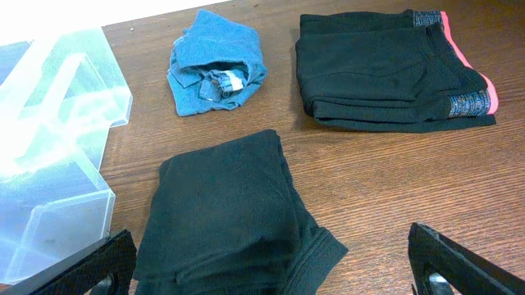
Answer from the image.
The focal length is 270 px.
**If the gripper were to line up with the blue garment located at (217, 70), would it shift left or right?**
Left.

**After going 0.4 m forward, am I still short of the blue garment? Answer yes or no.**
No.

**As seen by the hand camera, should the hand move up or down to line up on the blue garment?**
Up.

